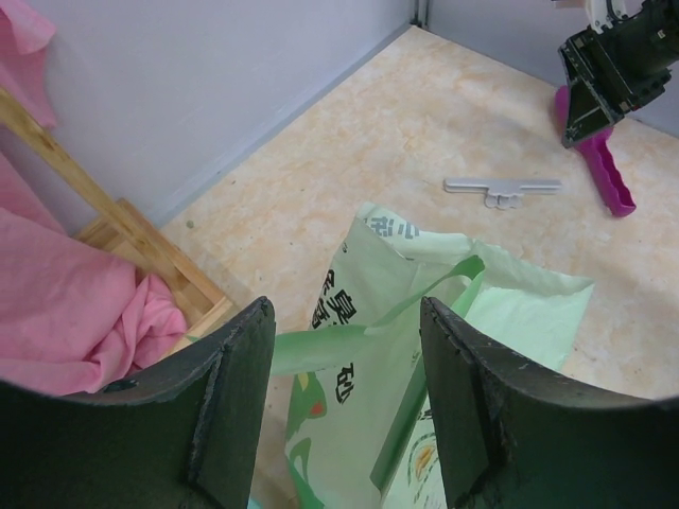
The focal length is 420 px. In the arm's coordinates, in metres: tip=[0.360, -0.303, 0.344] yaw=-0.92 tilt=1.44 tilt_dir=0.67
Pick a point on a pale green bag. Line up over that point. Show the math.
Pale green bag: at (524, 320)
Where the gripper would land: (390, 443)
Error right in the image ~ 0.088 m
Error up in the image ~ 0.031 m
Image right, in the arm's axes = (cos(yaw), sin(yaw)) = (cos(-0.92), sin(-0.92)) = (0.606, -0.796)
Image up, in the arm's axes = (-sin(yaw), cos(yaw)) = (0.796, 0.606)
Move = error right * image right + error up * image up = 0.088 * (0.606, -0.796) + 0.031 * (0.796, 0.606) = (0.078, -0.051) m
Goal = tip + move = (0.360, -0.303) + (0.078, -0.051) = (0.438, -0.354) m
Length of the move = sqrt(0.078**2 + (-0.051)**2) = 0.093 m
Already lined up (within 0.02 m)? 0.093 >= 0.02, so no
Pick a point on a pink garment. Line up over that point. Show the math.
Pink garment: at (81, 328)
Where the gripper would land: (390, 443)
Error right in the image ~ -0.301 m
Error up in the image ~ 0.093 m
Image right, in the arm's axes = (cos(yaw), sin(yaw)) = (cos(-0.92), sin(-0.92)) = (0.606, -0.796)
Image up, in the arm's axes = (-sin(yaw), cos(yaw)) = (0.796, 0.606)
Move = error right * image right + error up * image up = -0.301 * (0.606, -0.796) + 0.093 * (0.796, 0.606) = (-0.108, 0.296) m
Goal = tip + move = (0.360, -0.303) + (-0.108, 0.296) = (0.252, -0.007) m
Length of the move = sqrt((-0.108)**2 + 0.296**2) = 0.315 m
Already lined up (within 0.02 m)? 0.315 >= 0.02, so no
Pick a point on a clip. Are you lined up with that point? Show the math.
Clip: at (503, 193)
Where the gripper would land: (390, 443)
Error right in the image ~ 0.161 m
Error up in the image ~ 0.290 m
Image right, in the arm's axes = (cos(yaw), sin(yaw)) = (cos(-0.92), sin(-0.92)) = (0.606, -0.796)
Image up, in the arm's axes = (-sin(yaw), cos(yaw)) = (0.796, 0.606)
Move = error right * image right + error up * image up = 0.161 * (0.606, -0.796) + 0.290 * (0.796, 0.606) = (0.328, 0.048) m
Goal = tip + move = (0.360, -0.303) + (0.328, 0.048) = (0.688, -0.255) m
Length of the move = sqrt(0.328**2 + 0.048**2) = 0.331 m
Lined up (within 0.02 m)? 0.331 >= 0.02, so no
